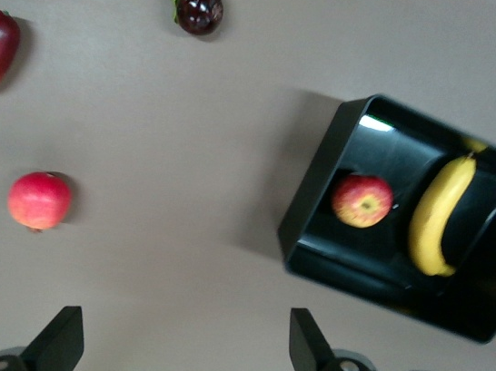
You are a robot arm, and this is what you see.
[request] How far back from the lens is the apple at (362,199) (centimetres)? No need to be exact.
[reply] Roughly 46 cm from the viewpoint.
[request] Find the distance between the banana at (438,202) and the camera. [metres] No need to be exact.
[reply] Maybe 0.50 m.
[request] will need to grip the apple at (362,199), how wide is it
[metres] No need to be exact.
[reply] Roughly 0.08 m.
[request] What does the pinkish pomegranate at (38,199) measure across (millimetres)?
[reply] Close to 75 mm.
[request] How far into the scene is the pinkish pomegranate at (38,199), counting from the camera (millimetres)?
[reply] 461 mm from the camera.
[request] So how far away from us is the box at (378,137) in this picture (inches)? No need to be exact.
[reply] Estimated at 20 in.
